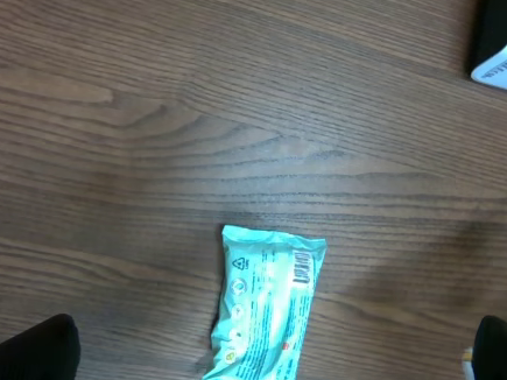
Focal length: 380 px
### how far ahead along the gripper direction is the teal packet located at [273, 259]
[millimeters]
168 millimeters

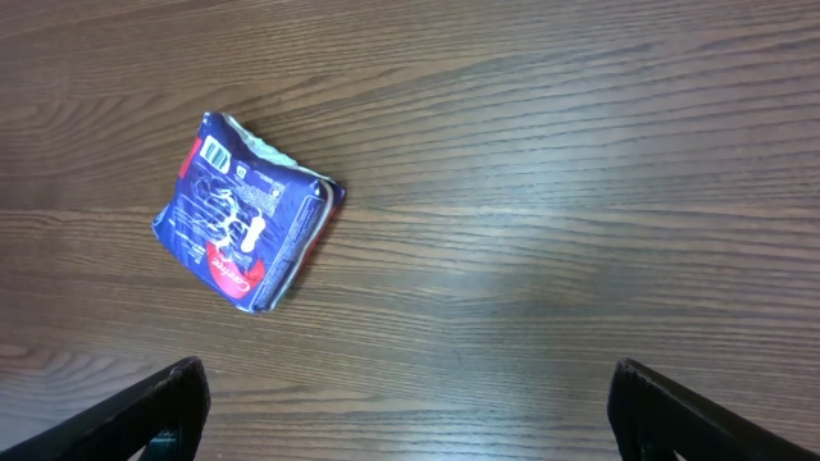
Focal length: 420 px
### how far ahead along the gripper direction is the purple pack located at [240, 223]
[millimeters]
231 millimeters

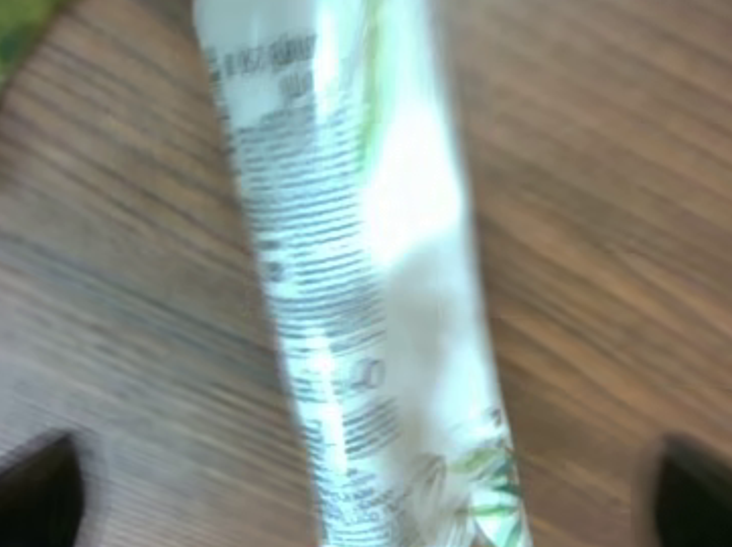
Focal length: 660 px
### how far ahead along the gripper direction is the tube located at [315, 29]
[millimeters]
50 millimeters

